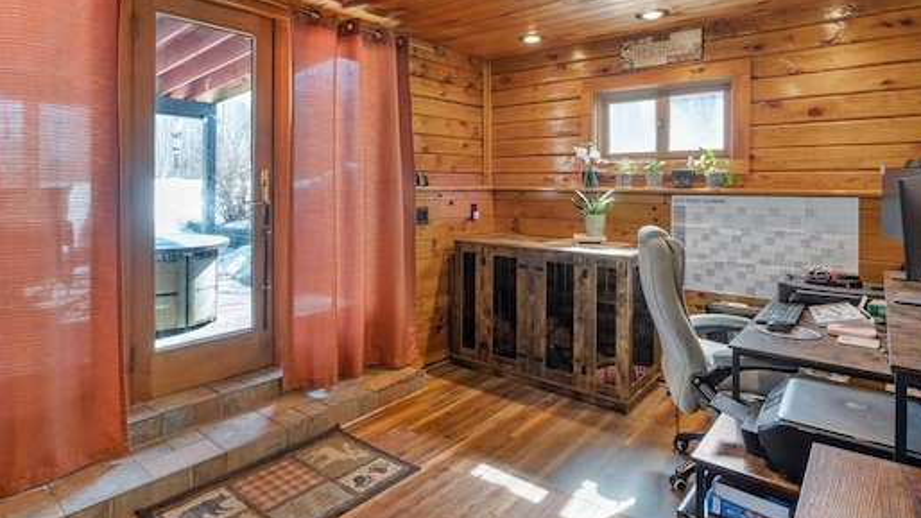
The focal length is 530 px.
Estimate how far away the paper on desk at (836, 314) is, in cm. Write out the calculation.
Opposite edges: (812, 318), (865, 314)
Actual span ≈ 21.1 cm
Span in pixels = sqrt((865 - 812)^2 + (318 - 314)^2) = 53 px
Distance from the camera = focal length * actual span / span in pixels = 530 * 21.1 / 53 = 211.0 cm
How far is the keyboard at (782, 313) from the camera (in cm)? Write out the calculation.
Opposite edges: (759, 312), (801, 317)
Actual span ≈ 15.9 cm
Span in pixels = sqrt((801 - 759)^2 + (317 - 312)^2) = 42 px
Distance from the camera = focal length * actual span / span in pixels = 530 * 15.9 / 42 = 200.6 cm
